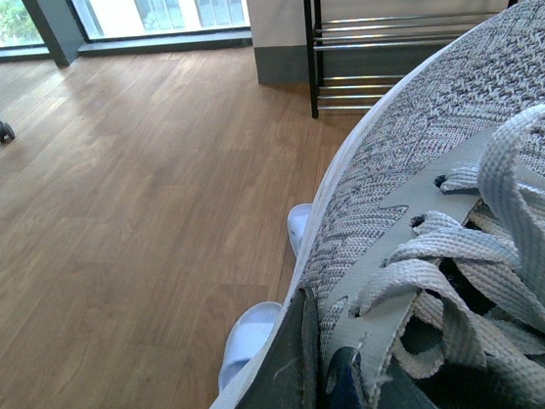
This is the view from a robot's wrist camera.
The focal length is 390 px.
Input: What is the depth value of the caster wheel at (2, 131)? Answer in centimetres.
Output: 122.1 centimetres.
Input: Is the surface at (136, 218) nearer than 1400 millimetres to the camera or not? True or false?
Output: True.
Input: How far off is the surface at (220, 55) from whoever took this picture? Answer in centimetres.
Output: 157.4 centimetres.
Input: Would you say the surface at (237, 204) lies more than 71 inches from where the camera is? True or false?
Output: False.
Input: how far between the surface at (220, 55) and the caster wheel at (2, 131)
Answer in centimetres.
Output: 81.0 centimetres.
